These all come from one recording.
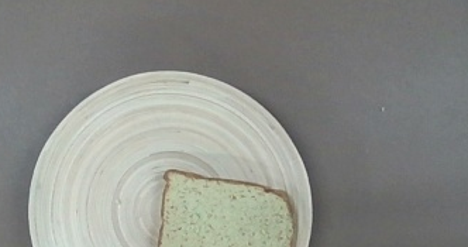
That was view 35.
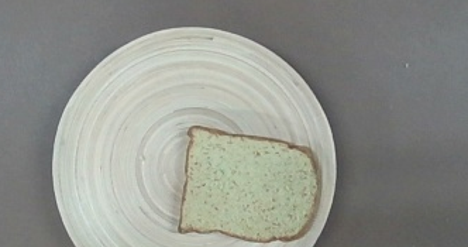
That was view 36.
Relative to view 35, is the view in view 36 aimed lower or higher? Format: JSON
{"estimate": "lower"}
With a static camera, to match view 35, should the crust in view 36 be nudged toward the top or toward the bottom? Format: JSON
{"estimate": "toward the bottom"}
